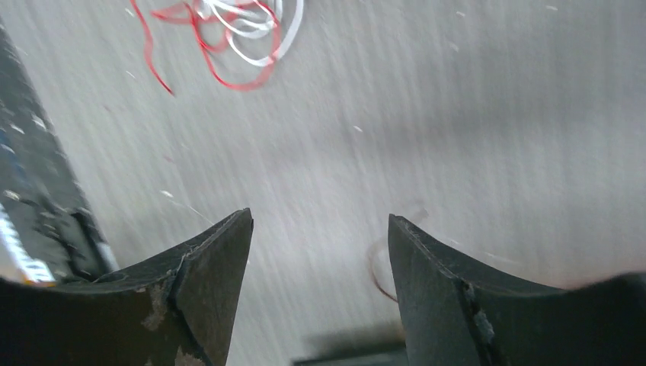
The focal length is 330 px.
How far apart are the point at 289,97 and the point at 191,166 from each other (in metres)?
0.115

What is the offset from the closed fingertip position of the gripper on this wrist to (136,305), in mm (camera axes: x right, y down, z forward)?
(-31, 5, -90)

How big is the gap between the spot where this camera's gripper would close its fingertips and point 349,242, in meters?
0.157

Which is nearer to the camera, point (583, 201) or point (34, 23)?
point (583, 201)

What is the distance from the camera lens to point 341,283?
0.315m

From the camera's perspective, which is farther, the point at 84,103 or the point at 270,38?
the point at 84,103

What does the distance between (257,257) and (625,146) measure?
314mm

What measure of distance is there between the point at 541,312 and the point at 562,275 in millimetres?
289

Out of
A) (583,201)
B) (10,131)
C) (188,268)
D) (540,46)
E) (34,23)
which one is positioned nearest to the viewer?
(188,268)

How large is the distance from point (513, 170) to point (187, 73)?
27.8 centimetres

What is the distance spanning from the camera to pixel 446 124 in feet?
0.835

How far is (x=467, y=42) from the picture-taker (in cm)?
23.5

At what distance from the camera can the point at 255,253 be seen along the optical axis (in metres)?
0.322

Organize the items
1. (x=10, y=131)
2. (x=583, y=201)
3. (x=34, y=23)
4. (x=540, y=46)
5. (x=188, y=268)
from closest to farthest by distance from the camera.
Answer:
(x=188, y=268) → (x=540, y=46) → (x=583, y=201) → (x=34, y=23) → (x=10, y=131)

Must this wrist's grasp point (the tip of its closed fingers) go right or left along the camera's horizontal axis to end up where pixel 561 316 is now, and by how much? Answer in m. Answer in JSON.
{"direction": "right", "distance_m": 0.037}

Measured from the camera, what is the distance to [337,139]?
27.3 centimetres

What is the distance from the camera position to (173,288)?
0.244ft

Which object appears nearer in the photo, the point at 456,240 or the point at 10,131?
the point at 456,240

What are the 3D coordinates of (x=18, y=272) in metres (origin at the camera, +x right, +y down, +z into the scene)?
(-0.363, 0.105, 0.386)

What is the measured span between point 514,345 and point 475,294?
1.1 cm

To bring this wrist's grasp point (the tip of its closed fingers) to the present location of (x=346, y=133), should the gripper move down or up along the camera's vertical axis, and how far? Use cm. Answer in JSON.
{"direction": "up", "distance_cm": 5.8}

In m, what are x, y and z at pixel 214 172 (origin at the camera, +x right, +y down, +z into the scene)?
(-0.102, -0.010, 0.303)

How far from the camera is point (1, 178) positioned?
34.5 cm

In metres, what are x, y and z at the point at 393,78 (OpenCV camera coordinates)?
(0.052, -0.081, 0.251)

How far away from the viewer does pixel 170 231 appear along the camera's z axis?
1.088 feet

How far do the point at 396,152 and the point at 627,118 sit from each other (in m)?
0.162

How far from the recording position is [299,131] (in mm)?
277
